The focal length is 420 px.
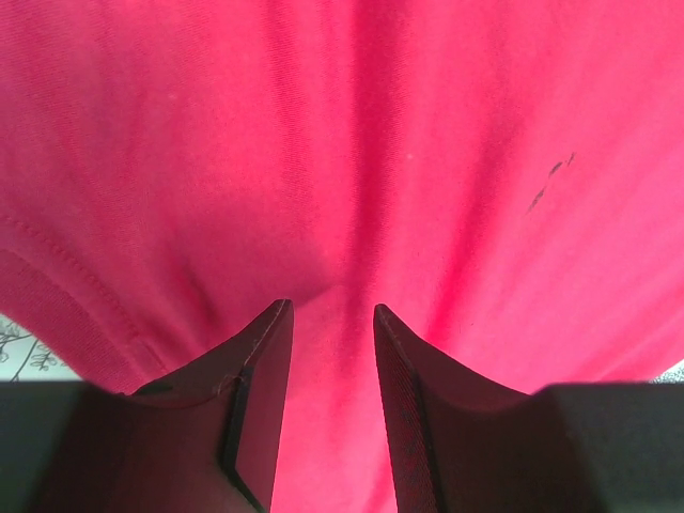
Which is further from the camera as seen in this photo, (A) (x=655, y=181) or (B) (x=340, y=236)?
(A) (x=655, y=181)

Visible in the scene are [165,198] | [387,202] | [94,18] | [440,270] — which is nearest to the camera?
[94,18]

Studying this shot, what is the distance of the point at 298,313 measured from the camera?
172 millimetres

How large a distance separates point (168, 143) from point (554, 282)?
0.623 ft

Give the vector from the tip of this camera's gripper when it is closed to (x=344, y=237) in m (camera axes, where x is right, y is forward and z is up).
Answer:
(0.006, 0.013, 0.027)

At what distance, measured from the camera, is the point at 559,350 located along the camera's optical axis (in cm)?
24.1

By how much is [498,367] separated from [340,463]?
3.98 inches

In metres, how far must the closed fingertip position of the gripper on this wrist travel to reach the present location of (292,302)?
0.02

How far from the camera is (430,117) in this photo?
14.9 cm

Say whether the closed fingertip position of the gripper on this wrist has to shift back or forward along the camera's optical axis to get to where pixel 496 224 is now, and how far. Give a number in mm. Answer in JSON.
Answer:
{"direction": "forward", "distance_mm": 29}

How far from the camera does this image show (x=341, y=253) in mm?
165

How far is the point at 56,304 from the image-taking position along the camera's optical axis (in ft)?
0.46

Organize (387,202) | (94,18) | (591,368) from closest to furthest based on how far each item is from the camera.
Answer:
(94,18) < (387,202) < (591,368)

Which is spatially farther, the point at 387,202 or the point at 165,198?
the point at 387,202

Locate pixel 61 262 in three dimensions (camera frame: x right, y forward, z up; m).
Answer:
(-0.089, 0.135, -0.001)

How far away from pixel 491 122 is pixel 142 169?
124 mm

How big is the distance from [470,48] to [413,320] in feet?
0.37

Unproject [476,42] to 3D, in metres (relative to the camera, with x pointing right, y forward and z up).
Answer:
(0.048, 0.141, 0.074)

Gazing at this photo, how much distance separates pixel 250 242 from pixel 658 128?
191 mm

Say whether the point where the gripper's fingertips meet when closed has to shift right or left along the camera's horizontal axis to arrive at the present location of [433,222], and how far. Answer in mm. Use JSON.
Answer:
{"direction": "right", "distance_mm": 42}

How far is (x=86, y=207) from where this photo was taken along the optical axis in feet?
0.43

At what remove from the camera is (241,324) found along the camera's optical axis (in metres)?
0.17

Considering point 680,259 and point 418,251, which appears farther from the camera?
point 680,259

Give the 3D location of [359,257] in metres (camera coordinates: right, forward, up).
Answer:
(0.010, 0.168, 0.001)

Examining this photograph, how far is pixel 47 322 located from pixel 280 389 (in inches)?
3.31

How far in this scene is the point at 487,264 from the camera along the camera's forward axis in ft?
0.61

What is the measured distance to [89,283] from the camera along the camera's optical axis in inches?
5.56
